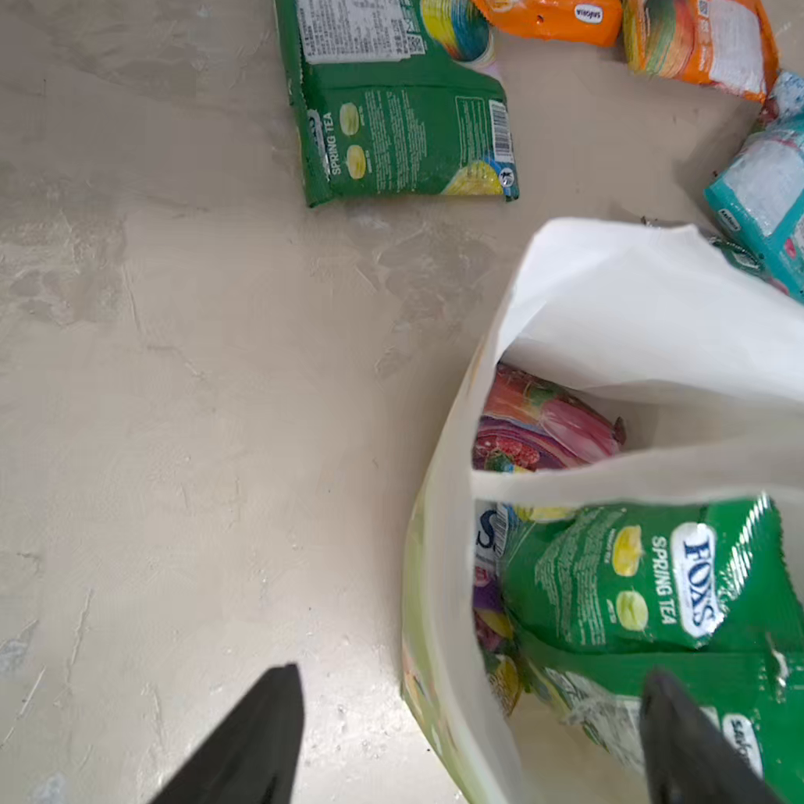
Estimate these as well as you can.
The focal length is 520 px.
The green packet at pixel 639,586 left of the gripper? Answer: No.
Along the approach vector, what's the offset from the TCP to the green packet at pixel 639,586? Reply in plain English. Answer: Approx. 7.6 cm.
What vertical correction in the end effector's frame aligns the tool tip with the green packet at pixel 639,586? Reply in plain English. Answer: Go 5.2 cm down.
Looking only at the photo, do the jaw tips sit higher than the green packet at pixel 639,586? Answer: No.
